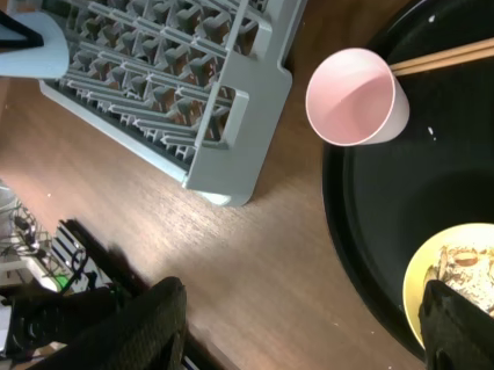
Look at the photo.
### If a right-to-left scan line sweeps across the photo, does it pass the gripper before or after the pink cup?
after

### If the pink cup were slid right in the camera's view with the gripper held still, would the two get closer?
no

